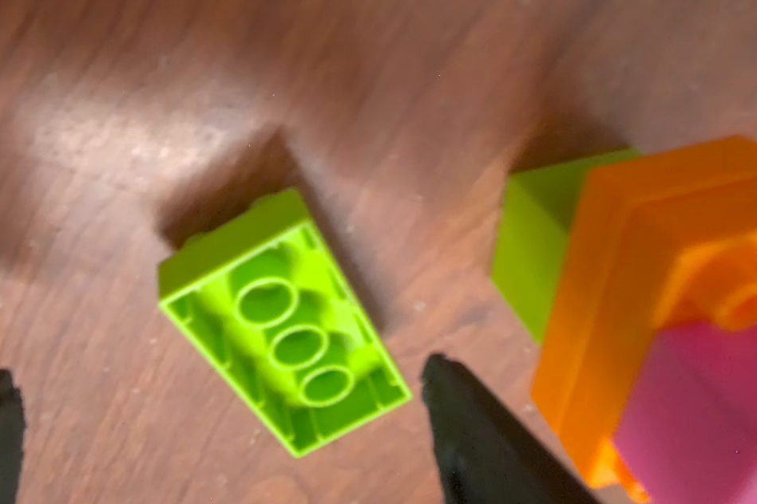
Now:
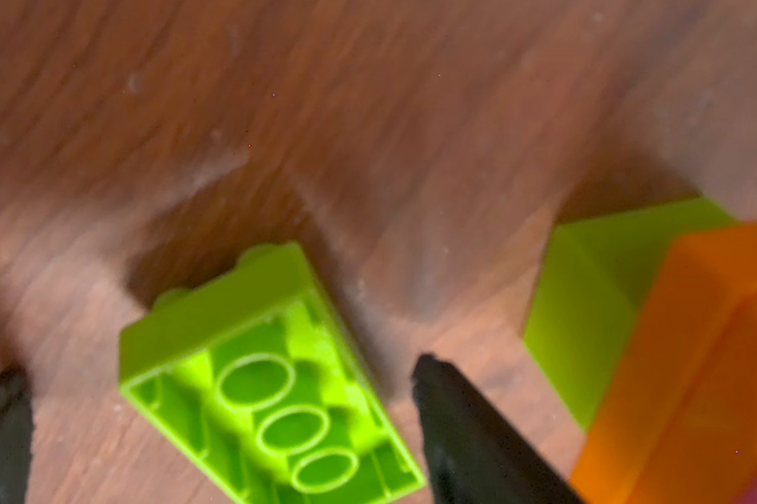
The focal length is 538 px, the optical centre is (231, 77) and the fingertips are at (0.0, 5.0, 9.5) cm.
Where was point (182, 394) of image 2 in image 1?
[207, 319]
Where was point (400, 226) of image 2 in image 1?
[380, 176]
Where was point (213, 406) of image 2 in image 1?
[232, 329]
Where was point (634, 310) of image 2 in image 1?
[567, 234]
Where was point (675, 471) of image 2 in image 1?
[597, 354]
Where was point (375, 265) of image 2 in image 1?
[362, 209]
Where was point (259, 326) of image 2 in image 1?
[267, 251]
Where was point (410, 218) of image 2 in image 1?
[388, 169]
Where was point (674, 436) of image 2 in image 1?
[596, 327]
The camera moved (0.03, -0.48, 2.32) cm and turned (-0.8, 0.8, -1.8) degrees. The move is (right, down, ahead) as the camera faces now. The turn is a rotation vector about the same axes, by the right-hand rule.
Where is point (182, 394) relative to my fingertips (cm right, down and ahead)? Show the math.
Match in image 1: (207, 319)
Lens distortion: small
Corrected for the turn = (207, 319) rotated by (0.8, -0.8, 1.8) degrees = (192, 309)
Shift in y = 309 - 394 = -85 px
Pixels from centre = 309 - 77 = 232 px
Depth = (focal length * move down - pixels from centre * move ahead) / shift = (538 * (-0.48) - 232 * 2.32) / (-85) = (-258.24 - 538.24) / (-85) = -796.48 / (-85) = 9.4 cm
Right of the camera ≈ -0.8 cm
Down from the camera ≈ 5.2 cm
From the fingertips = (right, down, depth) - fingertips = (-0.8, 5.2, 9.4) - (0.0, 5.0, 9.5) = (-0.8, 0.2, -0.1) cm
Would the fingertips close on that exact spot? yes
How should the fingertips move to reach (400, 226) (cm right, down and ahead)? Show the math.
Match in image 1: (380, 176)
Lens distortion: small
Corrected for the turn = (380, 176) rotated by (0.8, -0.8, 1.8) degrees = (369, 172)
Shift in y = 172 - 226 = -54 px
Pixels from centre = 172 - 77 = 95 px
Depth = (focal length * move down - pixels from centre * move ahead) / shift = (538 * (-0.48) - 95 * 2.32) / (-54) = (-258.24 - 220.4) / (-54) = -478.64 / (-54) = 8.9 cm
Right of the camera ≈ 2.8 cm
Down from the camera ≈ 2.3 cm
From the fingertips = (right, down, depth) - fingertips = (2.8, 2.3, 8.9) - (0.0, 5.0, 9.5) = (2.8, -2.7, -0.6) cm
Would the fingertips close on that exact spot? no
